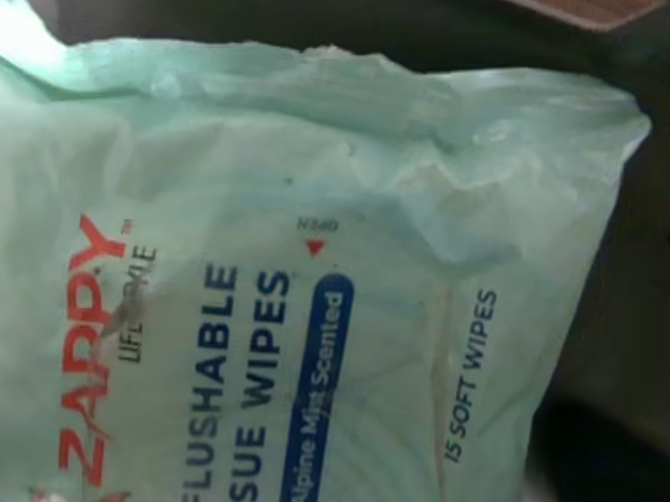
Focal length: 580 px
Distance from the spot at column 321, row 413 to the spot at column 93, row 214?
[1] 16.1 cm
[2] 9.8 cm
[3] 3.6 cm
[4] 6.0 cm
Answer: 3
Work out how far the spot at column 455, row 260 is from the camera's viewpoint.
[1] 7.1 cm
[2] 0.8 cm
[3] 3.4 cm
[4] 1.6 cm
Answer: 1
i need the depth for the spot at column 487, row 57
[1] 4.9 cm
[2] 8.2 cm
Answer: 2
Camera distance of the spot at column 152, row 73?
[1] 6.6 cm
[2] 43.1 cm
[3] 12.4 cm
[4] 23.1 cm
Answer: 1
